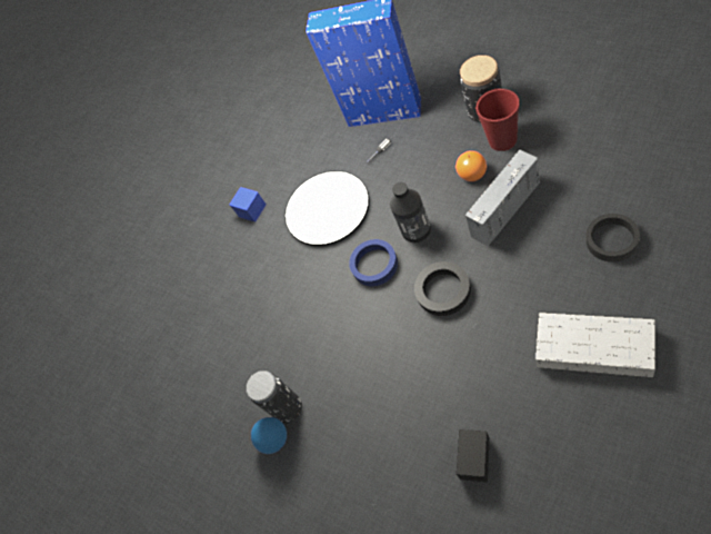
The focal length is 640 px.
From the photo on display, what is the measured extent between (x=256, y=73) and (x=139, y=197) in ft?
1.537

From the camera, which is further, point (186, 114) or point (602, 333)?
point (186, 114)

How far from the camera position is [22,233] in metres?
1.742

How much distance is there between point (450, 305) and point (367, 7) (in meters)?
0.631

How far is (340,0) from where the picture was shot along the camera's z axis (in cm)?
183.2

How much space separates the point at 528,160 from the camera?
50.09 inches

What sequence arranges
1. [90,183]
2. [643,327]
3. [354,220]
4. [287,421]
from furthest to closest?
[90,183] → [354,220] → [287,421] → [643,327]

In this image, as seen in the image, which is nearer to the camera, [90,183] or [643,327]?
[643,327]

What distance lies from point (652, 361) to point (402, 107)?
0.787 metres

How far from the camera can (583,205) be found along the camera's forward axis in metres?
1.283

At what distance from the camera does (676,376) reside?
1.075 metres

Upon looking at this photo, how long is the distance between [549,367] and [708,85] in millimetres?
707

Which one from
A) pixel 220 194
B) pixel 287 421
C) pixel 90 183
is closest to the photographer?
pixel 287 421

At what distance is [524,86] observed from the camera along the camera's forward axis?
1.478m

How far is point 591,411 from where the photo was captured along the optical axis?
3.567 ft

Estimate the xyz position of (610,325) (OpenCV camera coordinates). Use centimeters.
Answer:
(44.1, 10.1, 111.0)

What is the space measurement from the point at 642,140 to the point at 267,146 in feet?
2.862

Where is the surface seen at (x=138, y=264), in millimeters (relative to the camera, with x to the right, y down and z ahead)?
(-528, -7, 1560)

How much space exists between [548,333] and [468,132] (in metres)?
0.538

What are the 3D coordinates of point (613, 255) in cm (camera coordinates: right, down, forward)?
(47.7, -2.2, 118.7)

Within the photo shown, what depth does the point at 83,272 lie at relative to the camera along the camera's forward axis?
1.601m

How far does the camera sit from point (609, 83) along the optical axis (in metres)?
1.411
